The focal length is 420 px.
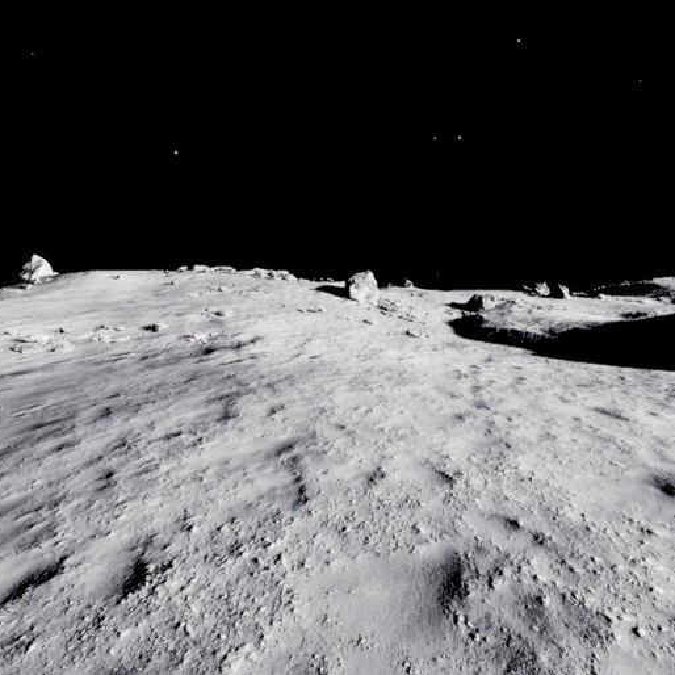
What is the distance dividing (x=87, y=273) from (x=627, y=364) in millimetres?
49701

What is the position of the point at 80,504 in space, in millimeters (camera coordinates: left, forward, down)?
(3465, 5684, 2279)

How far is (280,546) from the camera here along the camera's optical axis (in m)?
4.58

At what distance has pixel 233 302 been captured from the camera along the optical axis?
35345 millimetres

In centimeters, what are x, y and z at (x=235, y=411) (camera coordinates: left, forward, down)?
(234, 969, 174)

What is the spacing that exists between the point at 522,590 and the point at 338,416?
18.8 ft

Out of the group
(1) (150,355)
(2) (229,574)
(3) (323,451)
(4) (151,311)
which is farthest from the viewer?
(4) (151,311)

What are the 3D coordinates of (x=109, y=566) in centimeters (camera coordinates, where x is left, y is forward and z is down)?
(238, 436, 240)

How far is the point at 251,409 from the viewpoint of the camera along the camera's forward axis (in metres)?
9.88

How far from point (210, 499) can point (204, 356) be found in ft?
44.2

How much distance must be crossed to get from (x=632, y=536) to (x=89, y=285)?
45223 millimetres

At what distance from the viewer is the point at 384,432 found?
8.15 meters

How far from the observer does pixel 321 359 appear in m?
17.7

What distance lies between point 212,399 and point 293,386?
2379mm

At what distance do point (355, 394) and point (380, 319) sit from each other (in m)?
23.6

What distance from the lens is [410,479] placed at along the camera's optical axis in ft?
19.9

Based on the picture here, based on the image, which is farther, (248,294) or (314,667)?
(248,294)

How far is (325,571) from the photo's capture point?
4135 millimetres

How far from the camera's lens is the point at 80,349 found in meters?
19.7

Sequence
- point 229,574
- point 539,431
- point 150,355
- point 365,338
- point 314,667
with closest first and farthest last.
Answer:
point 314,667 < point 229,574 < point 539,431 < point 150,355 < point 365,338

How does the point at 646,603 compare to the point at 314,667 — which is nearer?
the point at 314,667

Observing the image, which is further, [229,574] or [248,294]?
[248,294]

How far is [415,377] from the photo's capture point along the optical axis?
14.4m
